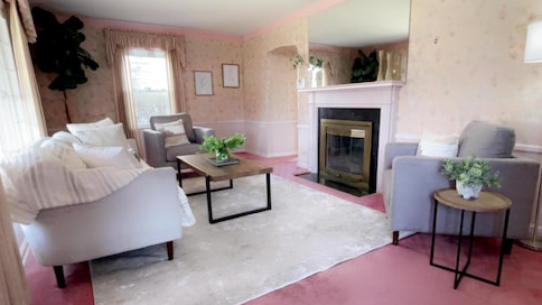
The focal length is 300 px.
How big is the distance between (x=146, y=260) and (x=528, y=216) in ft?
8.83

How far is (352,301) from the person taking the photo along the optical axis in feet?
5.38

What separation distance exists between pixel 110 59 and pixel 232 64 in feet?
7.28

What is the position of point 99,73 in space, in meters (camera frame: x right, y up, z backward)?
(-2.84, 1.30, -5.40)

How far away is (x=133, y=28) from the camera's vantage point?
554 cm

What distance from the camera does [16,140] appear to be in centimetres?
294

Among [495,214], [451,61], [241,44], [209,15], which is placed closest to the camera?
[495,214]

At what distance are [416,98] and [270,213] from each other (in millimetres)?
1976

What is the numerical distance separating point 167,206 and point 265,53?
437 cm

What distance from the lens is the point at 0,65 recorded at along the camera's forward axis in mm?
2977

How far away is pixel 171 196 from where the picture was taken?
2066mm

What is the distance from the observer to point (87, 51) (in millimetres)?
5290

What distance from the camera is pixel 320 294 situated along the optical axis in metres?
1.72

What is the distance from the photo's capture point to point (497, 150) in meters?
2.10

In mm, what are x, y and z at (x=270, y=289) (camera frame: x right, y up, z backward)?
(2, -828, -1787)

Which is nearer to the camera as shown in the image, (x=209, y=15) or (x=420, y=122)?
(x=420, y=122)

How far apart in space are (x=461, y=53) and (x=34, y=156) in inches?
132

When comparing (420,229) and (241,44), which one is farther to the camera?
(241,44)

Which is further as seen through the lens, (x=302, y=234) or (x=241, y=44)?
(x=241, y=44)

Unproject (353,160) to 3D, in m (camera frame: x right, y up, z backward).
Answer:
(1.13, -0.12, -4.04)

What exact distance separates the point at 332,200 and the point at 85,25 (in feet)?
15.8

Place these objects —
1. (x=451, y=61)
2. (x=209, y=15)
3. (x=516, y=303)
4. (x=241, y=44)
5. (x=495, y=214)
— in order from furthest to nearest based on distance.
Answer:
(x=241, y=44), (x=209, y=15), (x=451, y=61), (x=495, y=214), (x=516, y=303)

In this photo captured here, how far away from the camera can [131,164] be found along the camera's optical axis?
6.97 feet
